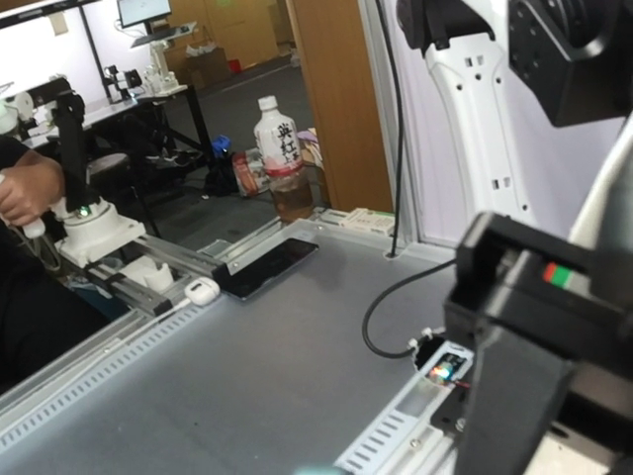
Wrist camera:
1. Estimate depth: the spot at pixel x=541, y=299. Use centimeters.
10.7 centimeters.
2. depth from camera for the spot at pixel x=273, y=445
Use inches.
18.9 inches.
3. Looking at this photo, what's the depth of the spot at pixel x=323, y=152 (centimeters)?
167.4 centimeters.
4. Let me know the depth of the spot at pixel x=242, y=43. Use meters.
6.376 meters.
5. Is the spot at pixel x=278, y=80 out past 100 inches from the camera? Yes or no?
Yes.
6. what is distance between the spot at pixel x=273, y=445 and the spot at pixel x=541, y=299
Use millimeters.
429 millimeters.
